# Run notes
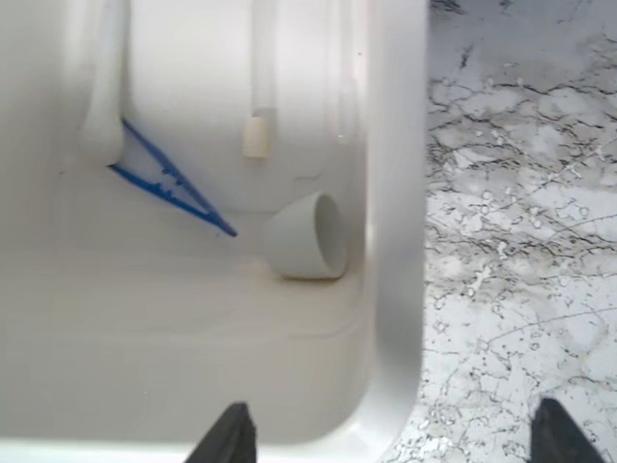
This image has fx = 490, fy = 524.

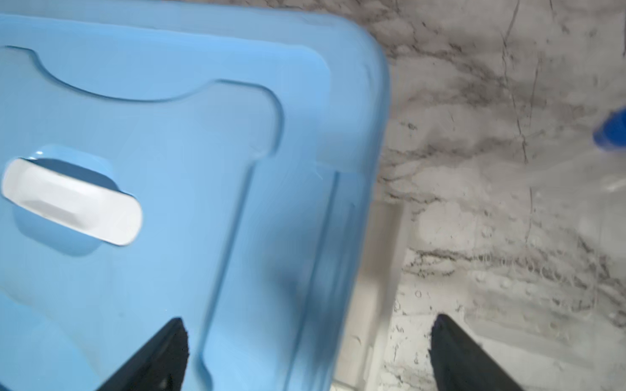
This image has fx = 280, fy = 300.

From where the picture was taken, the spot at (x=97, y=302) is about 0.144 metres away.
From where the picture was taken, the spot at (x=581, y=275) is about 0.249 metres away.
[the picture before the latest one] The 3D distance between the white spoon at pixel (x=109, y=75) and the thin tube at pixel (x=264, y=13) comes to 0.103 metres.
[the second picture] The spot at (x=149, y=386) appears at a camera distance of 0.075 metres.
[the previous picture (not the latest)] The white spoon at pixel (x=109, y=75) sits 0.320 metres from the camera.
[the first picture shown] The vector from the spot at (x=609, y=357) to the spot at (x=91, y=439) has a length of 0.271 metres.
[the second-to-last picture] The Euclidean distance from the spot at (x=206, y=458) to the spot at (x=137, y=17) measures 0.292 metres.
